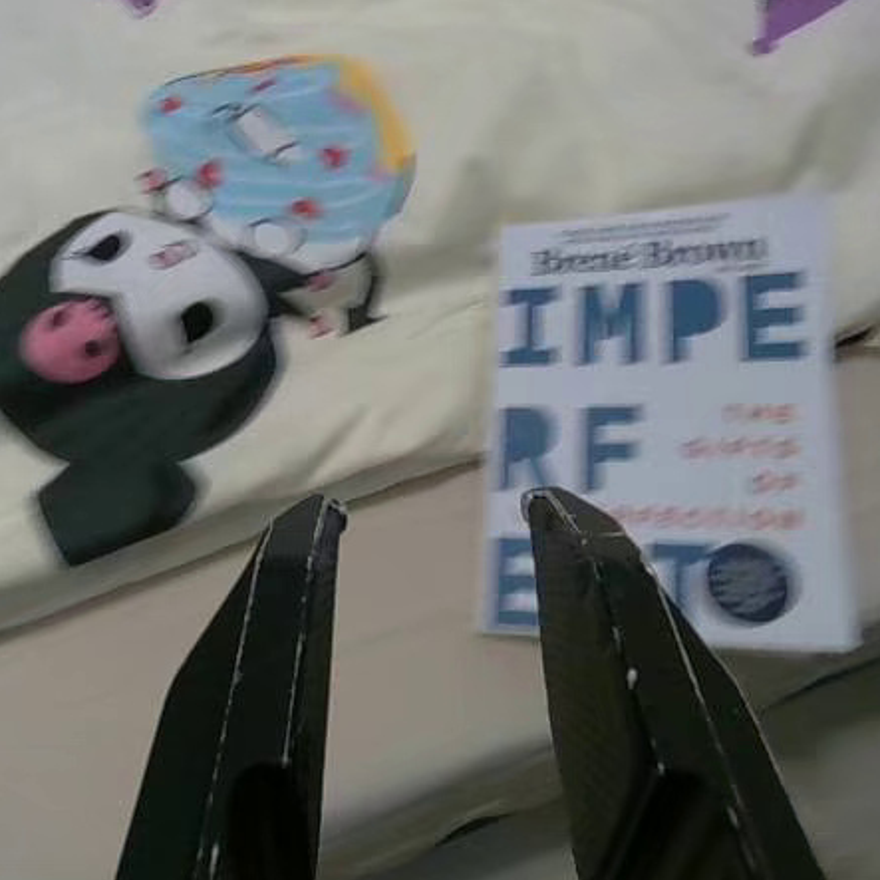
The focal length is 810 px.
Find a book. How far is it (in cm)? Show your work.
Position in the image: (664, 412)
Endpoints: (495, 424), (837, 424)
Apparent size = 837 - 495 = 342 px
Real size: about 14.1 cm
Distance = focal length * real size / apparent size = 810 * 14.1 / 342 = 33.4 cm
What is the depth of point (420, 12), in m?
0.443
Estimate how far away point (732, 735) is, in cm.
6.8
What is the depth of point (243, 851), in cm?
6.6
